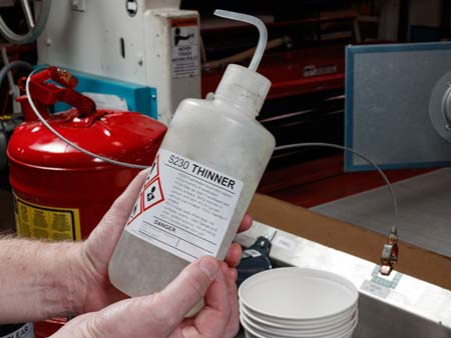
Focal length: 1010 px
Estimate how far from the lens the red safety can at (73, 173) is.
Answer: The depth is 177.8 centimetres.
